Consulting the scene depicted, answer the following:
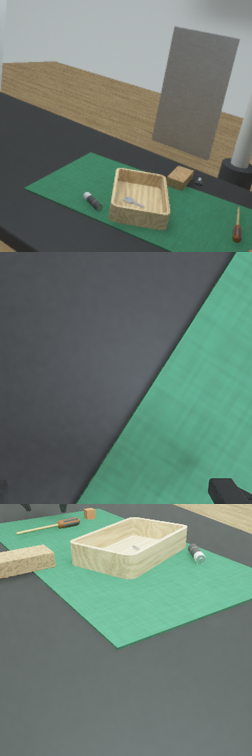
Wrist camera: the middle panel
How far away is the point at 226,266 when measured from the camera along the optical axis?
12.4 cm

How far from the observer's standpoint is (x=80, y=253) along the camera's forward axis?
115 millimetres

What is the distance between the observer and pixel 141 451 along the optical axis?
11.3 cm

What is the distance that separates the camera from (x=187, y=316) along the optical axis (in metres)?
0.121

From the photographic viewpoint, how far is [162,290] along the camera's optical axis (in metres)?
0.120

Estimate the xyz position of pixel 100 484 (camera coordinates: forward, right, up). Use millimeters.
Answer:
(110, -11, -47)

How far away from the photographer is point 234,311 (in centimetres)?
12.1

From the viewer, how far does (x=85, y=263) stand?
4.54 inches

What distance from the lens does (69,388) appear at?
11.3 cm

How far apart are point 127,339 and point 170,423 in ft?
0.140

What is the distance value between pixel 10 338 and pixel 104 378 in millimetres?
46

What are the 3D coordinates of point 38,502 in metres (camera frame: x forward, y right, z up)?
(0.109, -0.039, -0.055)

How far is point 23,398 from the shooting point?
11.0cm

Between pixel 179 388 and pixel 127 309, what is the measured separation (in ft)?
0.142

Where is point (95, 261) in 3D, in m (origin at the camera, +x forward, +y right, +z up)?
(0.116, -0.014, 0.054)
